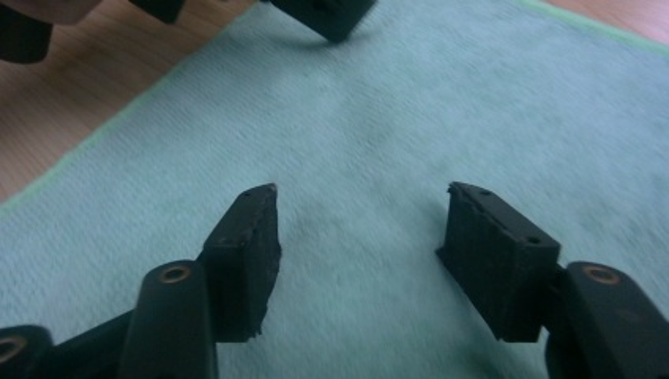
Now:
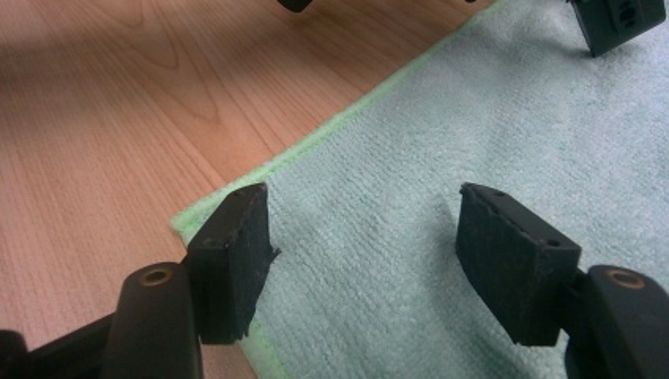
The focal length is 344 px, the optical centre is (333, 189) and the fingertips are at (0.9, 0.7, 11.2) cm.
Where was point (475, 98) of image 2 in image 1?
[205, 110]
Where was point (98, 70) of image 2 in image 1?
out of view
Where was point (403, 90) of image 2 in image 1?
[135, 116]
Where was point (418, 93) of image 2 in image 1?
[147, 119]
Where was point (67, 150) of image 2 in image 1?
out of view
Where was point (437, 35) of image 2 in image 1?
[182, 52]
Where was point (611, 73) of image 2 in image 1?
[348, 56]
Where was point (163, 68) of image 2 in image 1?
out of view
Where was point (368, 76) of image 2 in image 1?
[106, 113]
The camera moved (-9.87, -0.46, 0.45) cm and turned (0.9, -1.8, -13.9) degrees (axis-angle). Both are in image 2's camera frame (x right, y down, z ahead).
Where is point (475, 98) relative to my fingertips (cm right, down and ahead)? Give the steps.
Match in image 1: (205, 110)
Lens distortion: small
Without the rotation = (205, 110) rotated by (-0.9, 1.8, 13.9) degrees = (239, 90)
Shift in x = 239 - 475 = -236 px
Pixels from centre = 239 - 333 = -94 px
Depth = (focal length · move right - pixels from centre · move ahead) / shift = (344 · (-9.87) - (-94) · 0.45) / (-236) = (-3395.28 - (-42.3)) / (-236) = -3352.98 / (-236) = 14.2 cm
Right of the camera = (x - centre x) · depth / focal length = (475 - 333) · 14.2 / 344 = 5.9 cm
Down from the camera = (y - centre y) · depth / focal length = (98 - 189) · 14.2 / 344 = -3.8 cm
From the fingertips = (right, down, depth) - fingertips = (5.9, -3.8, 14.2) - (0.9, 0.7, 11.2) = (5.0, -4.5, 3.0) cm
Between the fingers? no
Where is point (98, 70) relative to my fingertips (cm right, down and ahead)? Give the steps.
Match in image 1: out of view, so can't triangulate
Depth ≈ 15.3 cm
Right of the camera = (x - centre x) · depth / focal length = (98 - 333) · 15.3 / 344 = -10.5 cm
Down from the camera = (y - centre y) · depth / focal length = (70 - 189) · 15.3 / 344 = -5.3 cm
From the fingertips = (right, down, depth) - fingertips = (-10.5, -5.3, 15.3) - (0.9, 0.7, 11.2) = (-11.4, -6.0, 4.1) cm
Between the fingers? no
